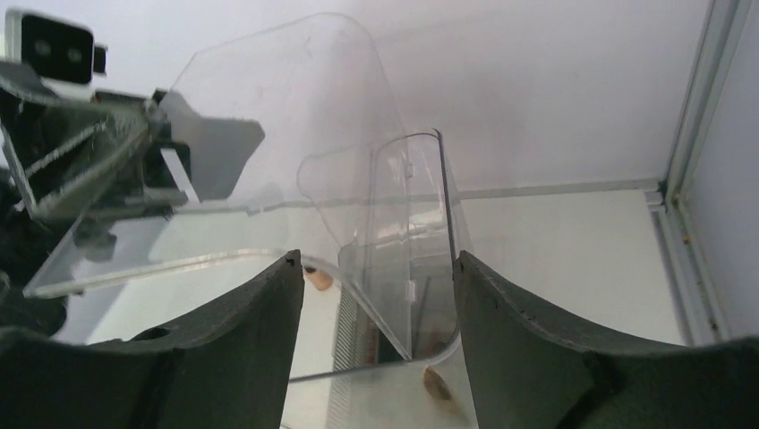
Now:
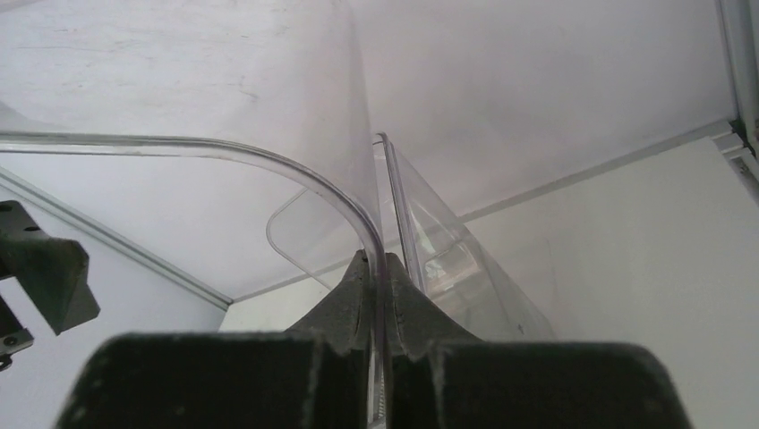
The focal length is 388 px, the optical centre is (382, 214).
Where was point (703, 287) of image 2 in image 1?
[607, 298]
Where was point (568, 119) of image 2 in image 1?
[550, 143]
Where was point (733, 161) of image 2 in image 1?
[652, 213]
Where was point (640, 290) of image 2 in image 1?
[564, 291]
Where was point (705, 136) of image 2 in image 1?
[639, 188]
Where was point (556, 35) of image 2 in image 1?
[569, 74]
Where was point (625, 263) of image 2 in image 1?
[558, 268]
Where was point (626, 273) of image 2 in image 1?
[557, 276]
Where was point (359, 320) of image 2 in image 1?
on the gripper
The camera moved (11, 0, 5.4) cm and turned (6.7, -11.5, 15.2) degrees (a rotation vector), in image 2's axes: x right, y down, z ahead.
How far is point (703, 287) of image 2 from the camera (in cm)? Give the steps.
Same point in image 1: (607, 298)
Lens distortion: small
Without the rotation = (607, 298) rotated by (-6.7, 11.5, -15.2) degrees = (759, 278)
Parallax in x = 759 − 703 = 56 px
Pixels from centre = 759 − 382 = 377 px
Depth = (focal length × move right − pixels from centre × move ahead) / parallax = (388 × 11 − 377 × 5.4) / 56 = (4268 − 2035.8) / 56 = 2232.2 / 56 = 39.9 cm
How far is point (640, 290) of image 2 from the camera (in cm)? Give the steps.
Same point in image 1: (564, 291)
Lens distortion: small
Without the rotation = (564, 291) rotated by (-6.7, 11.5, -15.2) degrees = (700, 282)
Parallax in x = 700 − 640 = 60 px
Pixels from centre = 700 − 382 = 318 px
Depth = (focal length × move right − pixels from centre × move ahead) / parallax = (388 × 11 − 318 × 5.4) / 60 = (4268 − 1717.2) / 60 = 2550.8 / 60 = 42.5 cm
